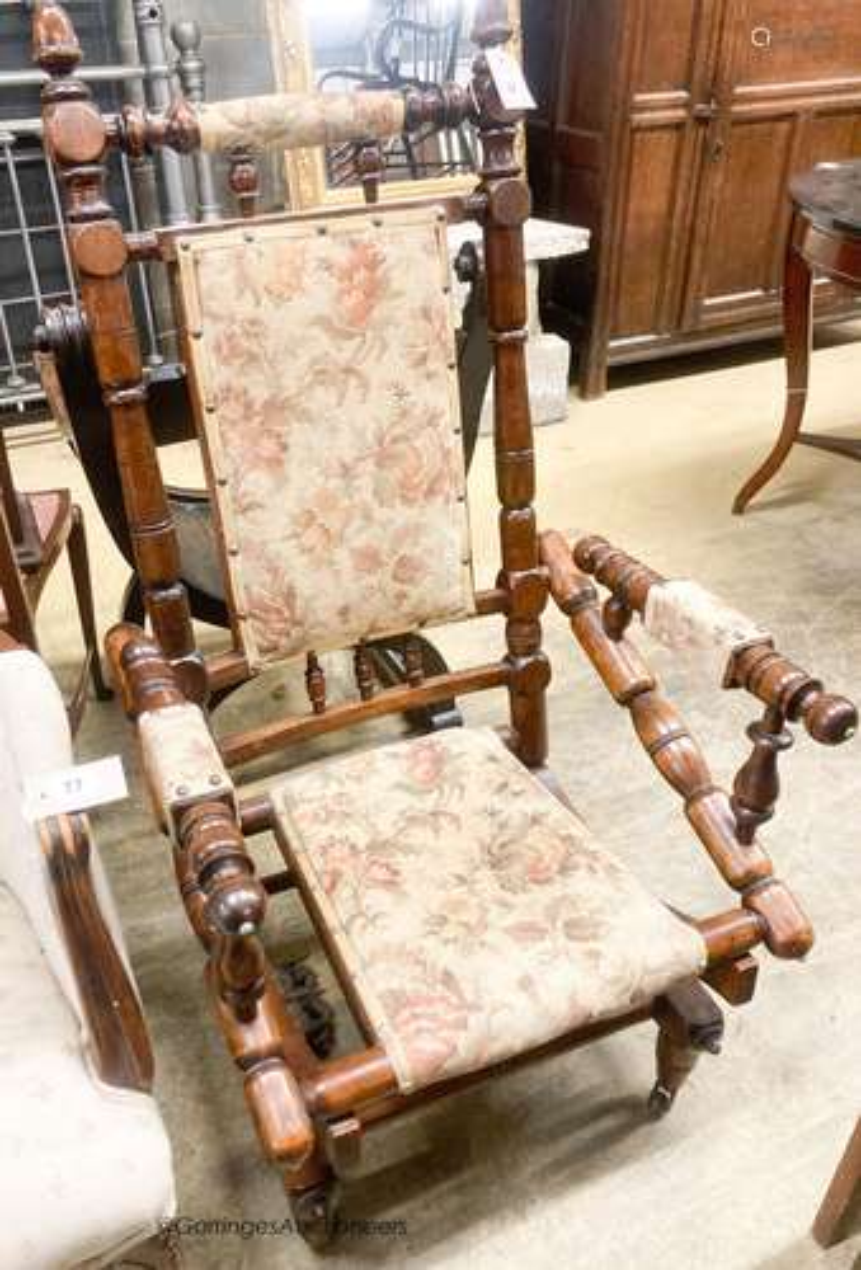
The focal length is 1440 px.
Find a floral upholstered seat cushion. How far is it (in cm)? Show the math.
Location: (473, 902)
Opposite edges: (285, 781), (641, 1004)
Size in the image = sqrt((641 - 285)**2 + (1004 - 781)**2) = 420 px
Physical size ~ 48.0 cm
Depth = focal length * physical size / size in the image = 1440 * 48.0 / 420 = 164.6 cm
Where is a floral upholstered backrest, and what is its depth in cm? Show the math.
Location: (331, 427)
Opposite edges: (311, 224), (351, 641)
Size in the image = sqrt((351 - 311)**2 + (641 - 224)**2) = 419 px
Physical size ~ 50.3 cm
Depth = focal length * physical size / size in the image = 1440 * 50.3 / 419 = 172.9 cm
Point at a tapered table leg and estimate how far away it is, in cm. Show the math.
Location: (793, 369)
Opposite edges: (740, 514), (793, 227)
Size in the image = sqrt((793 - 740)**2 + (514 - 227)**2) = 292 px
Physical size ~ 63.3 cm
Depth = focal length * physical size / size in the image = 1440 * 63.3 / 292 = 312.2 cm
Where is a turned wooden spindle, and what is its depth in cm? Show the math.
Location: (679, 758)
Opposite edges: (542, 539), (801, 956)
Size in the image = sqrt((801 - 542)**2 + (956 - 539)**2) = 491 px
Physical size ~ 58.7 cm
Depth = focal length * physical size / size in the image = 1440 * 58.7 / 491 = 172.2 cm
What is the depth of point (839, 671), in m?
2.705
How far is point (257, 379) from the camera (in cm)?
167.6
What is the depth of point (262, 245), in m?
1.638
